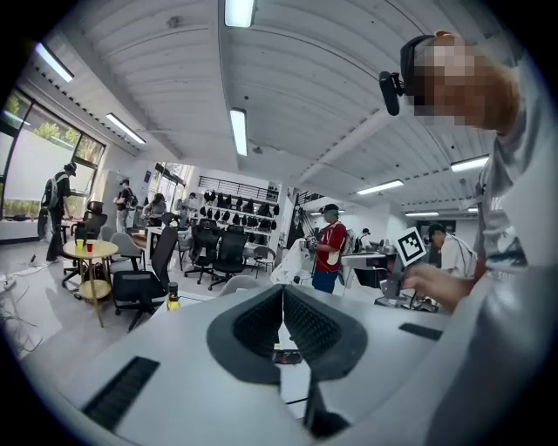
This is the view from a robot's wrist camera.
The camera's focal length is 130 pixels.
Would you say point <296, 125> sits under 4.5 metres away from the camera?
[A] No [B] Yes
[B] Yes
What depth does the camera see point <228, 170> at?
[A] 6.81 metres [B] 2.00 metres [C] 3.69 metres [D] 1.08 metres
[C] 3.69 metres
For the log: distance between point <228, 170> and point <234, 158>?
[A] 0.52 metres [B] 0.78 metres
[A] 0.52 metres
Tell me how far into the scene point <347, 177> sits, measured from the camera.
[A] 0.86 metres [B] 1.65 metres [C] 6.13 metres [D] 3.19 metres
[D] 3.19 metres
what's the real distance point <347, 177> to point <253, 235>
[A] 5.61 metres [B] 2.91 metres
[B] 2.91 metres
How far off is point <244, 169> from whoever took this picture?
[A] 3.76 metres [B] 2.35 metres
[A] 3.76 metres
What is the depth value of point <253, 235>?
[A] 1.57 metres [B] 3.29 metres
[B] 3.29 metres
